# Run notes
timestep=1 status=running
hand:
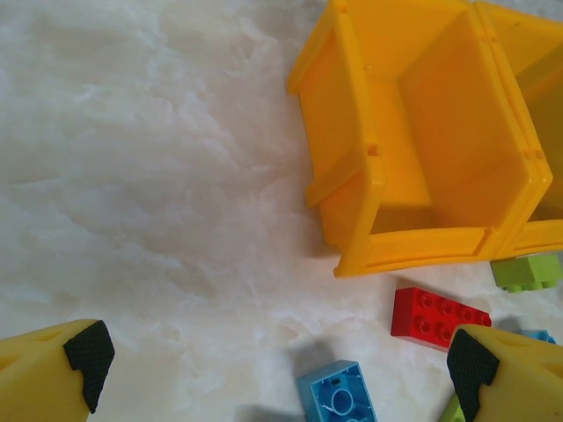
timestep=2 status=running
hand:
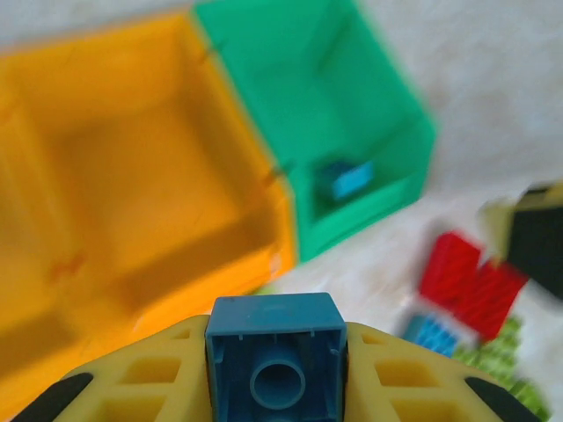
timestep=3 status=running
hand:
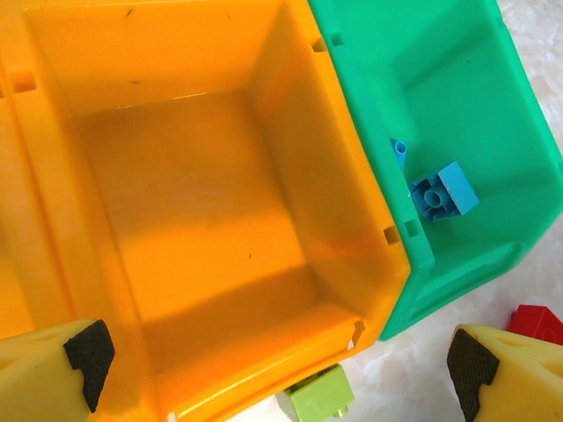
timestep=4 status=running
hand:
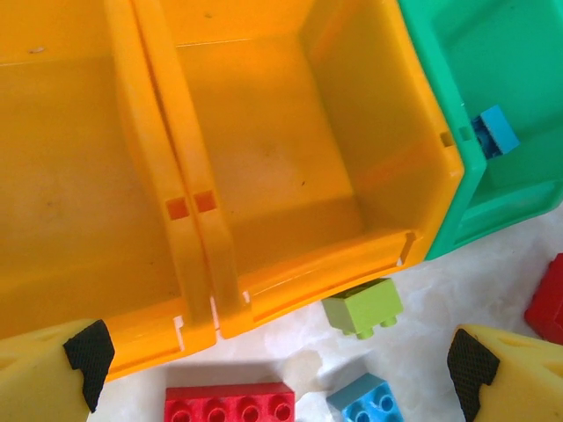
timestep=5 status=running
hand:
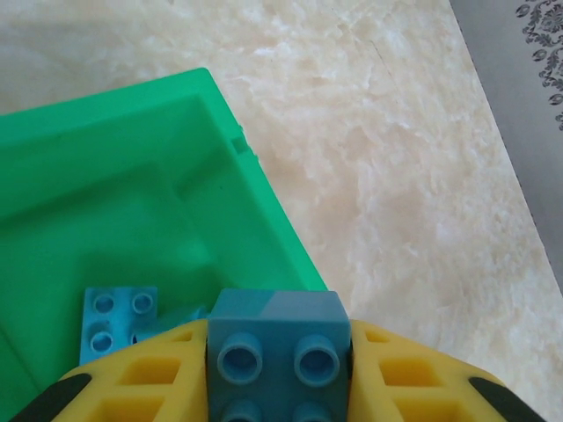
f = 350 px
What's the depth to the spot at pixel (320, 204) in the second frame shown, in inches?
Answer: Around 11.2 in
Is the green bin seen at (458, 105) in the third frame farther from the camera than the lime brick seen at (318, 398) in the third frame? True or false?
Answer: True
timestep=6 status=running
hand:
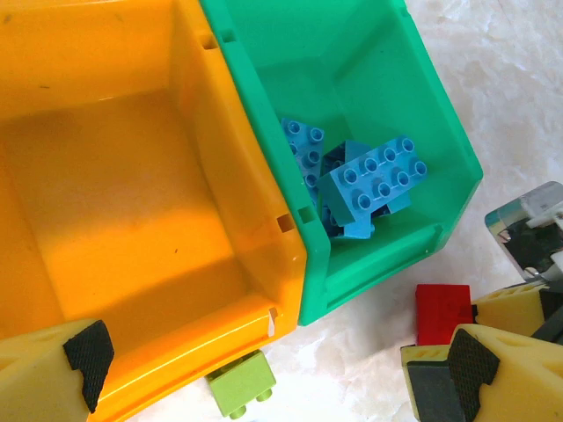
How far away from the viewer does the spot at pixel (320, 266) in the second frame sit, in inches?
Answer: Around 11.0 in
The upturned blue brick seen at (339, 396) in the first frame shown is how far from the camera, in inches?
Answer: Around 7.4 in
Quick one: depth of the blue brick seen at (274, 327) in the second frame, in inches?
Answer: Around 3.1 in
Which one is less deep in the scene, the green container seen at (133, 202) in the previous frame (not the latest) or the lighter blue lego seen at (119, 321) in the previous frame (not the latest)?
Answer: The lighter blue lego
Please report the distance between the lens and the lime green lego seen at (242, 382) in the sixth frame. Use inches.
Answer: Around 7.0 in
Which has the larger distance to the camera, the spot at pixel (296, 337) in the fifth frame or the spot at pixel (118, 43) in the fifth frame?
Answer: The spot at pixel (118, 43) in the fifth frame
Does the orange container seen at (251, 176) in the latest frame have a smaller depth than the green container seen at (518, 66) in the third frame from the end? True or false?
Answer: True
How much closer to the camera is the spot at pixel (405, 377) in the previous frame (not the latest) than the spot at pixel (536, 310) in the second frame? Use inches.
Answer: 9.6 in
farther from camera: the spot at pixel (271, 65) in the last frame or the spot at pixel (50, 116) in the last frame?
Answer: The spot at pixel (271, 65) in the last frame
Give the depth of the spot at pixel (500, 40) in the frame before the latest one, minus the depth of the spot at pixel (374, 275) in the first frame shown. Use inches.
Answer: 8.2 in
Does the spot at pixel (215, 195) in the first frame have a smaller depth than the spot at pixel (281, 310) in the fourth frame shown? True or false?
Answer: False
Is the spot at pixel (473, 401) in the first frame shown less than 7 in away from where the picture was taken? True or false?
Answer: True
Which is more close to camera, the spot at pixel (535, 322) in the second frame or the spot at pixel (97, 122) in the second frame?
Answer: The spot at pixel (97, 122) in the second frame
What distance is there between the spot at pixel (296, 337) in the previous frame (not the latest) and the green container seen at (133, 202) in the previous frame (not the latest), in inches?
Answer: Around 5.7 in
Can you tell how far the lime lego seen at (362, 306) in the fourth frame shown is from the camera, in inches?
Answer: Around 7.1 in
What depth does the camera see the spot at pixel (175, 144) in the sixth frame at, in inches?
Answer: Around 8.6 in
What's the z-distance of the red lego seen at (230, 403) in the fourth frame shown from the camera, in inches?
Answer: Around 6.5 in
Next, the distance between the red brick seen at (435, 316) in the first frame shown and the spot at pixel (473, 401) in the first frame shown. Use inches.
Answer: Around 5.9 in
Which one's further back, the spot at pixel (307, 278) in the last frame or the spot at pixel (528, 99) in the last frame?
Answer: The spot at pixel (528, 99) in the last frame
